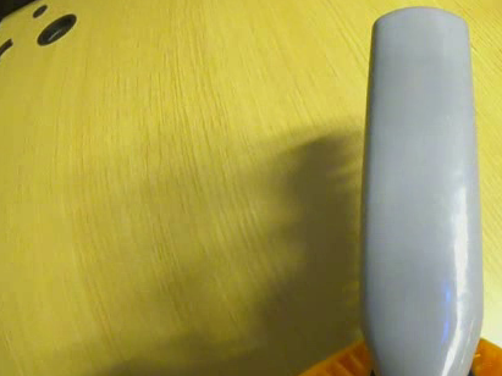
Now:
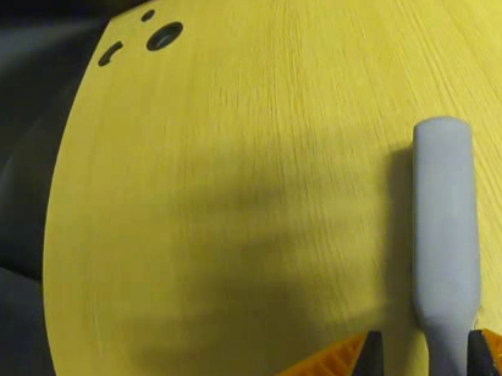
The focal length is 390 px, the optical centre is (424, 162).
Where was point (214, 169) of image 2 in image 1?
[118, 166]
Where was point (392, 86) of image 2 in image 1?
[310, 62]
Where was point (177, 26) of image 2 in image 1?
[70, 19]
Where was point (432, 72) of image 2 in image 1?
[352, 48]
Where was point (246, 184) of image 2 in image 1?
[157, 180]
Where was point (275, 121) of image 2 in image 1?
[183, 107]
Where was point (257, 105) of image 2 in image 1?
[161, 92]
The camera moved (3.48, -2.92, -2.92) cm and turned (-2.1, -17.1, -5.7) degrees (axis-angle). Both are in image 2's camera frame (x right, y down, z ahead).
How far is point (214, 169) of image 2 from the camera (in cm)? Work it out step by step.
Same point in image 1: (118, 166)
Lens distortion: too large to triangulate
Depth by eye ≈ 28.7 cm
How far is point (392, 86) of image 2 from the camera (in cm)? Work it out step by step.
Same point in image 1: (310, 62)
Lens distortion: too large to triangulate
Depth by eye ≈ 32.0 cm
